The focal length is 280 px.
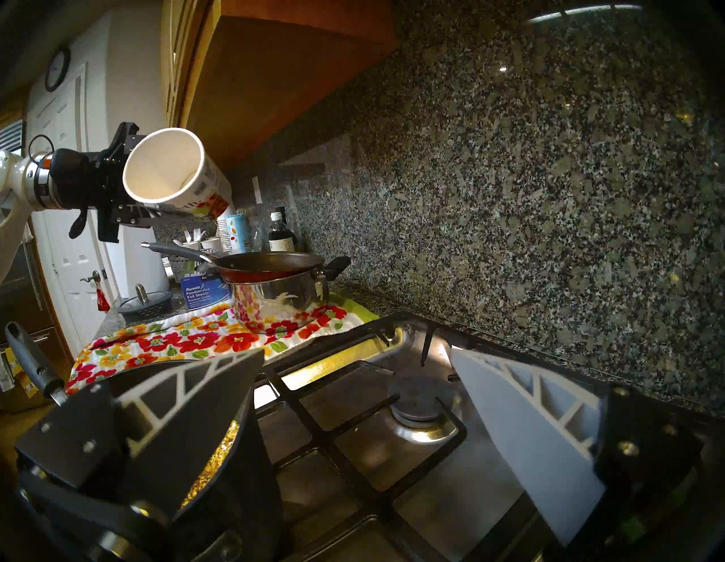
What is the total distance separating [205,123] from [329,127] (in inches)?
13.05

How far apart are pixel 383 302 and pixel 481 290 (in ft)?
0.75

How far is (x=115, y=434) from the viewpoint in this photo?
0.05 m

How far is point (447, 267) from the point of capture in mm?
447

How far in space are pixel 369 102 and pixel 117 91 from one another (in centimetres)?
150.9

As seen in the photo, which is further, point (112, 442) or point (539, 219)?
point (539, 219)

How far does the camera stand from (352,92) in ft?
1.71

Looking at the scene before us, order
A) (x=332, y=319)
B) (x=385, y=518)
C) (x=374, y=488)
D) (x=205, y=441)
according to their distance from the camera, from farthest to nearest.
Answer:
(x=332, y=319)
(x=374, y=488)
(x=385, y=518)
(x=205, y=441)

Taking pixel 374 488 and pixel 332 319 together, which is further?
pixel 332 319

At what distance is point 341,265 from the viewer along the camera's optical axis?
1.643 ft

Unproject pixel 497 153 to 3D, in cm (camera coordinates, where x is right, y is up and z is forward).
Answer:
(17.8, 16.0, 33.2)

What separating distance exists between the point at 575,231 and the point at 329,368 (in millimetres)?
335

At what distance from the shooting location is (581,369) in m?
0.30

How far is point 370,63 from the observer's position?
1.478 feet

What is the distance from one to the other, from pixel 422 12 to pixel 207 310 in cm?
70.4

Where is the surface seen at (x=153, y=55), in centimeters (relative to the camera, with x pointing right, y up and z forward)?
(-108.7, 118.4, 113.7)

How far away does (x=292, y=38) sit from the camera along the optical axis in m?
0.34

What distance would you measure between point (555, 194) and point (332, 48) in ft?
1.27

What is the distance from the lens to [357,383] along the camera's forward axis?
1.009 feet

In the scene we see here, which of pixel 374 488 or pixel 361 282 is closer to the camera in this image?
pixel 374 488

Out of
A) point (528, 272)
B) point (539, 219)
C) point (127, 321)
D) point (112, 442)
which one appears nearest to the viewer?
point (112, 442)

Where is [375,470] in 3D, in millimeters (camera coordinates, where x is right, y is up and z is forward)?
(14, -150, 202)

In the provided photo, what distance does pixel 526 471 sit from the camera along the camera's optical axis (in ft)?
0.20
